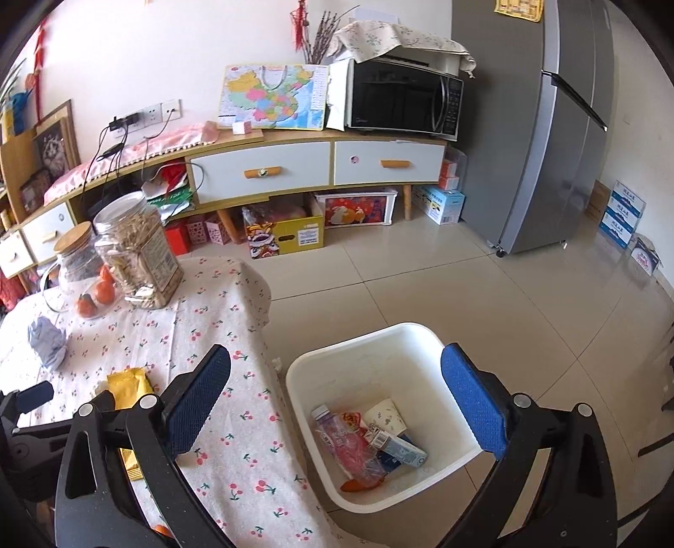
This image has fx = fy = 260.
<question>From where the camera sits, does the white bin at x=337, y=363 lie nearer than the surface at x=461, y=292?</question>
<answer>yes</answer>
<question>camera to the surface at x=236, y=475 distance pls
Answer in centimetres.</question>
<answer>approximately 17.2 centimetres</answer>
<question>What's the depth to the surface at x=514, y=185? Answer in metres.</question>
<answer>approximately 0.807 metres</answer>
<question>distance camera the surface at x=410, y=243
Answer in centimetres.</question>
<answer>approximately 103.1 centimetres</answer>
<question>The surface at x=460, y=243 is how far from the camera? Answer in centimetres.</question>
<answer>approximately 104.9 centimetres</answer>
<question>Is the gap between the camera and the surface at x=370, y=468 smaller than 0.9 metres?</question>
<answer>yes</answer>
